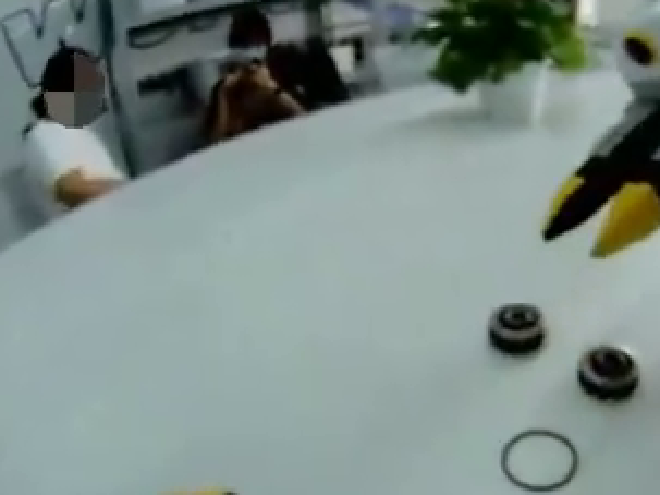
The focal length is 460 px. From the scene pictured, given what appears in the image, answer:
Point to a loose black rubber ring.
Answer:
[539,461]

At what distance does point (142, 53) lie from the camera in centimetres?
228.7

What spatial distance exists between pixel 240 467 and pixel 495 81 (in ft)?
2.700

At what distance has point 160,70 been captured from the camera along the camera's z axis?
2368 millimetres

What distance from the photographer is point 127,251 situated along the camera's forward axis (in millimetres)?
657

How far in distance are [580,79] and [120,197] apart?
54.73 inches

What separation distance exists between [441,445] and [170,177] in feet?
2.923

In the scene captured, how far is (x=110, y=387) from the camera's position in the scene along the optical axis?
0.379 meters

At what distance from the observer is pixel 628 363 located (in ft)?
0.795

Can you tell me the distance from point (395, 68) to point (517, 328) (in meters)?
1.260

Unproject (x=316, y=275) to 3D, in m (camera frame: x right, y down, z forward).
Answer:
(-0.013, 0.028, 0.466)

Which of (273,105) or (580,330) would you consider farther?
(273,105)

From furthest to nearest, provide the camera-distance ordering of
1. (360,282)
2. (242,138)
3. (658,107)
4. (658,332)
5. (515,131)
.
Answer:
(242,138), (515,131), (360,282), (658,332), (658,107)

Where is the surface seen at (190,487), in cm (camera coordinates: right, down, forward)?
(-10.2, 14.9, 26.8)

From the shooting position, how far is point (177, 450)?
299 millimetres

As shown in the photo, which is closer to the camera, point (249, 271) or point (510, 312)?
point (510, 312)

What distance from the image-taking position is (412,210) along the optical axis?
56.2 centimetres

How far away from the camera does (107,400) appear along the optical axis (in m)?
0.365
